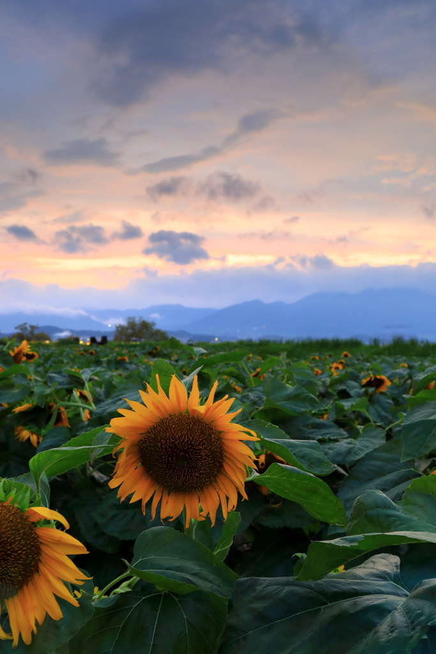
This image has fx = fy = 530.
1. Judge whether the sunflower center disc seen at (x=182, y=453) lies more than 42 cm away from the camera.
Yes.
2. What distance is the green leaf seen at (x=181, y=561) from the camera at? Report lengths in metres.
I'd estimate 0.583 m.
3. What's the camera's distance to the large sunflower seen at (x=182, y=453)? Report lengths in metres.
Roughly 0.642 m from the viewpoint.
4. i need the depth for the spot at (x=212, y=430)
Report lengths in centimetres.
That's 64.9 cm.
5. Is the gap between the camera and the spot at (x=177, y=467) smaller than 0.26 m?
No.
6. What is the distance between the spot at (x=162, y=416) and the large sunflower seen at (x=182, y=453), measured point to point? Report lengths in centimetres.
Best guess: 5.1 cm.
